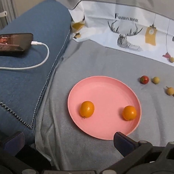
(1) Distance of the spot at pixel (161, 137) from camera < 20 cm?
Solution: nope
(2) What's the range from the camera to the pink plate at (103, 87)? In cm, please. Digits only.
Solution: 41
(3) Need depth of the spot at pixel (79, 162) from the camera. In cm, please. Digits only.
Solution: 27
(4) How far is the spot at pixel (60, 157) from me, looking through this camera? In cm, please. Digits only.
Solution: 27
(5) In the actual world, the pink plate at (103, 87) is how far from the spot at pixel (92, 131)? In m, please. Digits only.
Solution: 0.14
